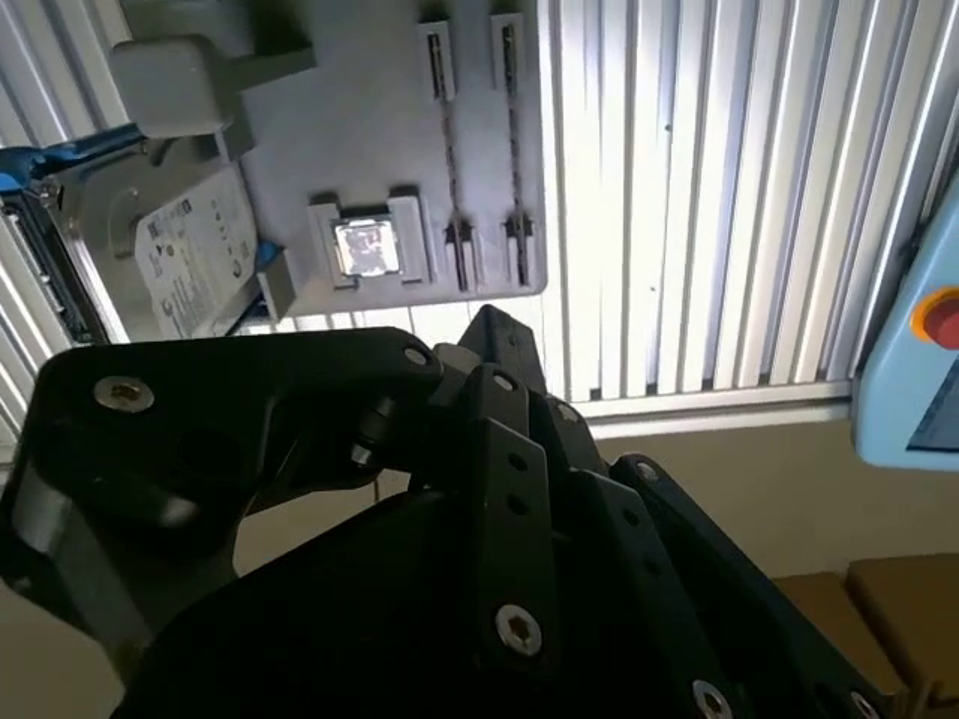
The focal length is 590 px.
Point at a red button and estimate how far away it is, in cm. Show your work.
Pixel: (940, 322)
Endpoints: (941, 301), (941, 346)
Apparent size = 346 - 301 = 45 px
Physical size ≈ 2.6 cm
Depth = focal length × physical size / apparent size = 590 × 2.6 / 45 = 34.1 cm
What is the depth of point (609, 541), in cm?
8.5
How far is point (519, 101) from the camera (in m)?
0.315
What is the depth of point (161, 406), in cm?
7.3
